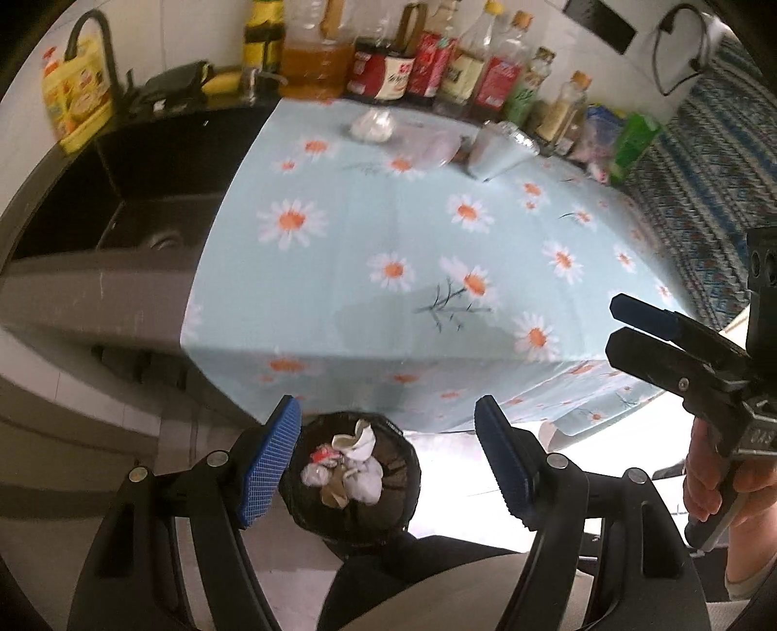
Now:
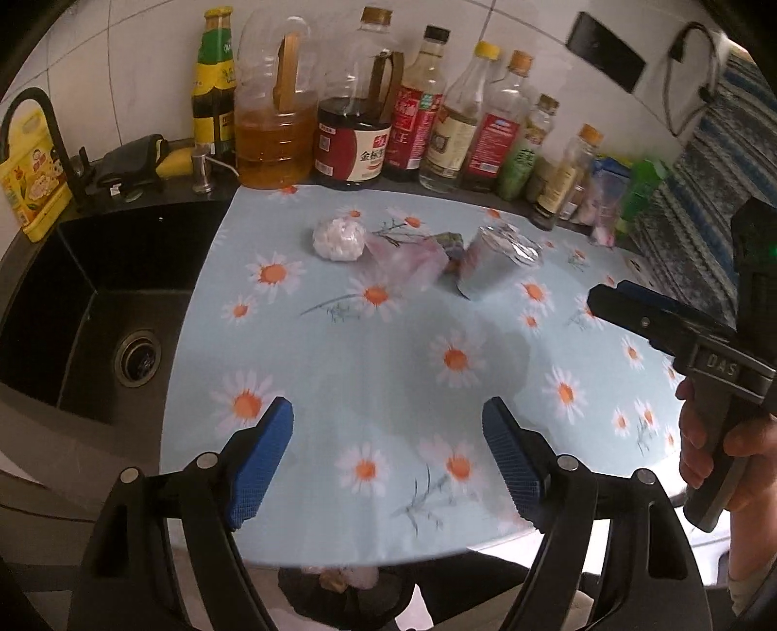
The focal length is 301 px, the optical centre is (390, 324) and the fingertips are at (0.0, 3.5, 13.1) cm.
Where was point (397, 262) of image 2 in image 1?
[419, 144]
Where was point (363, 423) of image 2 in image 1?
[392, 239]
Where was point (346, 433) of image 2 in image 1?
[376, 245]
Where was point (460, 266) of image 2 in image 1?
[469, 156]
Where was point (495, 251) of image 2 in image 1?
[498, 134]
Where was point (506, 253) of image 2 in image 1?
[507, 134]
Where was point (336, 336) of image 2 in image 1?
[368, 185]
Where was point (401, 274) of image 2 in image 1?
[422, 151]
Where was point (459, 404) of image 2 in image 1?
[472, 241]
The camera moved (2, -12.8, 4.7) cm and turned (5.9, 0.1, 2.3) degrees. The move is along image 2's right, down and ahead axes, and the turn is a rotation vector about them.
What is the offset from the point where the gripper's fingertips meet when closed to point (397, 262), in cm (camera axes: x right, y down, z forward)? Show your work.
Match in image 1: (419, 144)
Lens distortion: too large to triangulate
Depth by eye ≈ 26.8 cm
Right of the camera = (x - centre x) · depth / focal length = (397 - 390) · 26.8 / 301 = 0.6 cm
Down from the camera = (y - centre y) · depth / focal length = (262 - 324) · 26.8 / 301 = -5.5 cm
From the fingertips = (right, down, depth) - fingertips = (0.6, -5.5, 26.8) - (0.0, 3.5, 13.1) = (0.6, -9.0, 13.7) cm
Between the fingers? no
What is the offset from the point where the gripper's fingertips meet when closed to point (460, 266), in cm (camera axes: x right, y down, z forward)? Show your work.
Match in image 1: (469, 156)
Lens distortion: too large to triangulate
Depth by eye ≈ 31.0 cm
Right of the camera ≈ 7.5 cm
Down from the camera ≈ -6.1 cm
From the fingertips = (right, down, depth) - fingertips = (7.5, -6.1, 31.0) - (0.0, 3.5, 13.1) = (7.5, -9.6, 17.9) cm
Between the fingers? no
